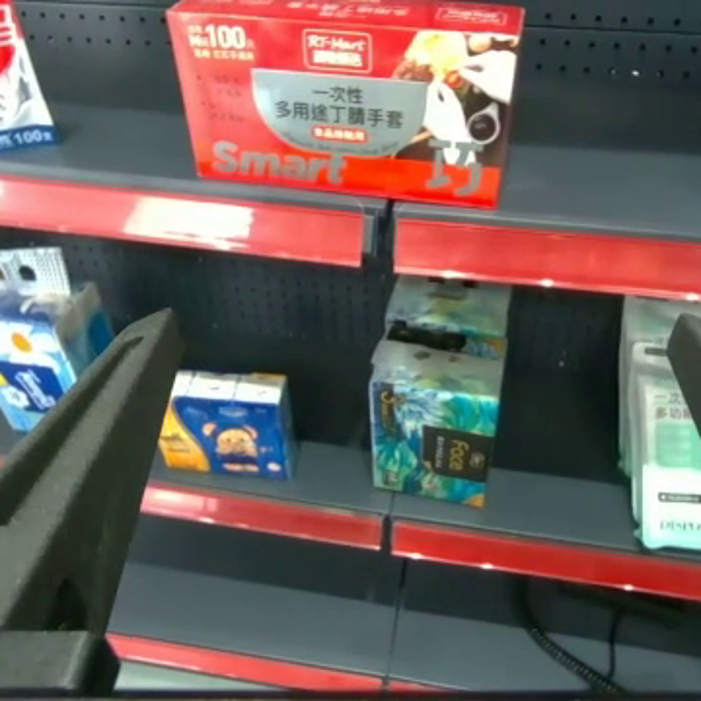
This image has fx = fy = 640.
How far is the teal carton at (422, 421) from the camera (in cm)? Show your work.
Actual span ≈ 12.5 cm
Endpoints: (372, 413), (493, 433)
Span in pixels = √((493 − 372)² + (433 − 413)²) = 123 px
Depth = focal length × actual span ÷ span in pixels = 640 × 12.5 ÷ 123 = 65.0 cm
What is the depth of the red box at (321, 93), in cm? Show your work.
Actual span ≈ 23.5 cm
Endpoints: (179, 84), (511, 107)
Span in pixels = √((511 − 179)² + (107 − 84)²) = 333 px
Depth = focal length × actual span ÷ span in pixels = 640 × 23.5 ÷ 333 = 45.2 cm
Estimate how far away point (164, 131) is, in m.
0.559
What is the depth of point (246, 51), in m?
0.434
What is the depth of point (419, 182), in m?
0.471
